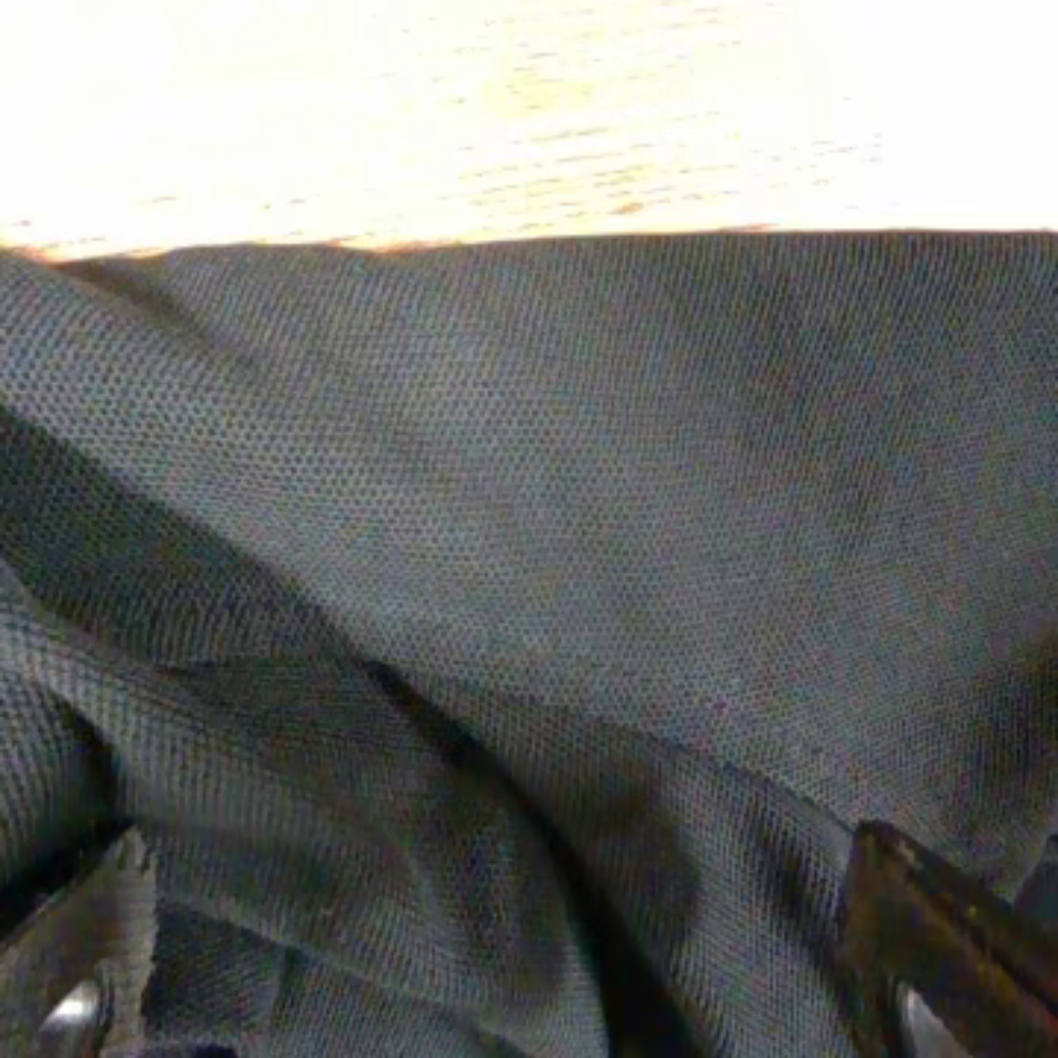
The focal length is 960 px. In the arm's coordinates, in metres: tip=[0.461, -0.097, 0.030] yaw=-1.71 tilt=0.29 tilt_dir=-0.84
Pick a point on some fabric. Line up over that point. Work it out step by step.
Fabric: at (495, 577)
Going straight down, the gripper lands at: (455, 734)
Gap right in the picture ≈ 0.005 m
Gap up in the picture ≈ 0.021 m
Picture right, in the arm's axes = (cos(yaw), sin(yaw)) = (cos(-1.71), sin(-1.71)) = (-0.139, -0.990)
Picture up, in the arm's axes = (-sin(yaw), cos(yaw)) = (0.990, -0.139)
Move = gap right · picture right + gap up · picture up = 0.005 · (-0.139, -0.990) + 0.021 · (0.990, -0.139) = (0.020, -0.008) m
Goal = tip + move = (0.461, -0.097) + (0.020, -0.008) = (0.481, -0.105) m
Distance to move = √(0.020² + (-0.008)²) = 0.022 m
Lined up before the move (within 0.02 m)? 0.022 ≥ 0.02, so no
